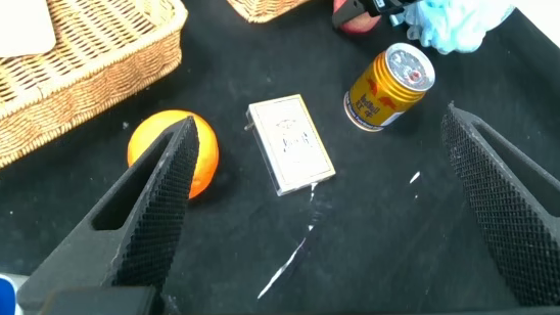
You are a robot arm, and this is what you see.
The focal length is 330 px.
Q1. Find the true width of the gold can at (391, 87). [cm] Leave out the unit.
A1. 6.1

